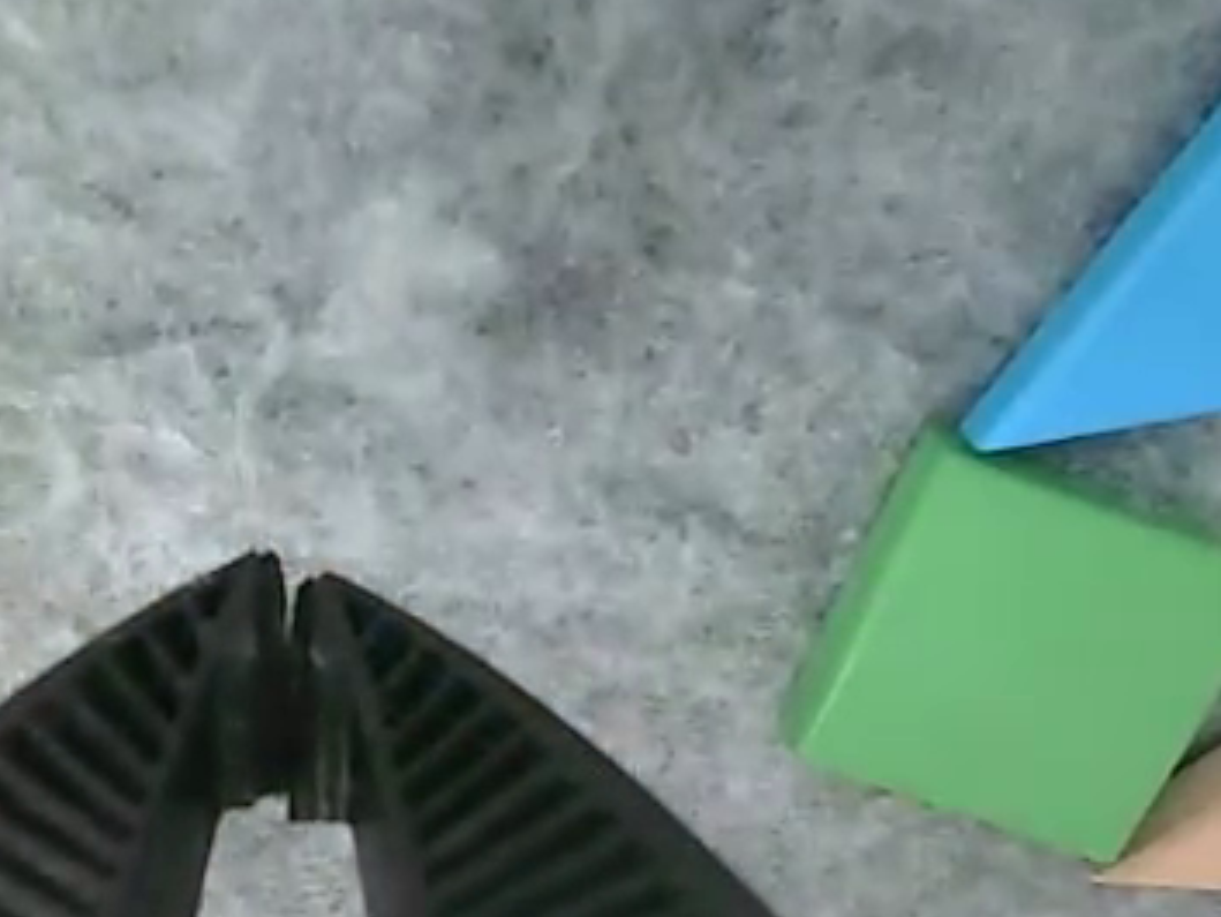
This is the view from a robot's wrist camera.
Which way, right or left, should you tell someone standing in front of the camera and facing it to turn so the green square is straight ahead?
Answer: Left
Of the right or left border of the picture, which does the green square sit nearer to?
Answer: Right
